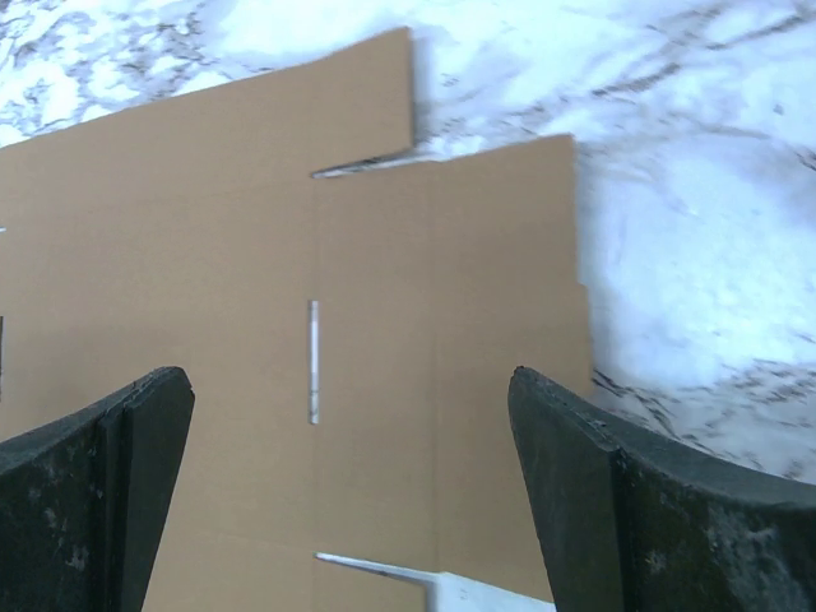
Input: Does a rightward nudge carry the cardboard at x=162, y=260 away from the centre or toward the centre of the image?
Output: toward the centre
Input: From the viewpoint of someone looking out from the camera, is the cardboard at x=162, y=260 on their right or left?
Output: left
